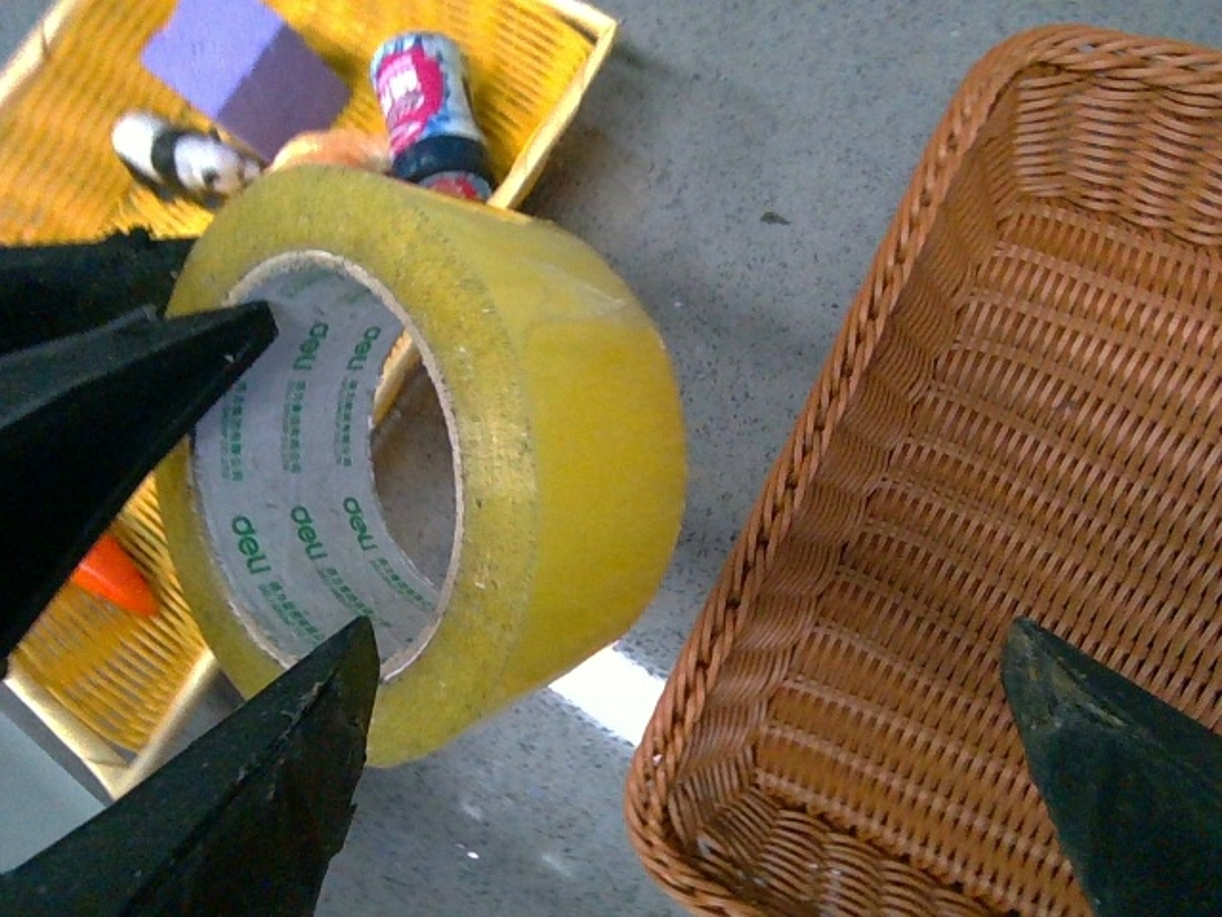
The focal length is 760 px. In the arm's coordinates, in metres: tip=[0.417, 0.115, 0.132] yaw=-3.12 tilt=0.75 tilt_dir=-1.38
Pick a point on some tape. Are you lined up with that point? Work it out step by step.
Tape: pixel (545, 362)
Spot straight below the gripper: (705, 635)
Offset right in the picture ≈ -0.020 m
Offset up in the picture ≈ 0.041 m
Picture right, in the arm's axes = (cos(yaw), sin(yaw)) = (cos(-3.12), sin(-3.12)) = (-1.000, -0.022)
Picture up, in the arm's axes = (-sin(yaw), cos(yaw)) = (0.022, -1.000)
Move = offset right · picture right + offset up · picture up = -0.020 · (-1.000, -0.022) + 0.041 · (0.022, -1.000) = (0.021, -0.041) m
Goal = tip + move = (0.417, 0.115) + (0.021, -0.041) = (0.438, 0.074) m
Length of the move = √(0.021² + (-0.041)²) = 0.046 m
Lined up (within 0.02 m)? 0.046 ≥ 0.02, so no
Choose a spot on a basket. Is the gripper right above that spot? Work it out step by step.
Basket: pixel (1003, 449)
Spot straight below the gripper: (705, 635)
Offset right in the picture ≈ 0.121 m
Offset up in the picture ≈ 0.074 m
Picture right, in the arm's axes = (cos(yaw), sin(yaw)) = (cos(-3.12), sin(-3.12)) = (-1.000, -0.022)
Picture up, in the arm's axes = (-sin(yaw), cos(yaw)) = (0.022, -1.000)
Move = offset right · picture right + offset up · picture up = 0.121 · (-1.000, -0.022) + 0.074 · (0.022, -1.000) = (-0.119, -0.077) m
Goal = tip + move = (0.417, 0.115) + (-0.119, -0.077) = (0.298, 0.038) m
Length of the move = √((-0.119)² + (-0.077)²) = 0.142 m
Lined up (within 0.02 m)? 0.142 ≥ 0.02, so no
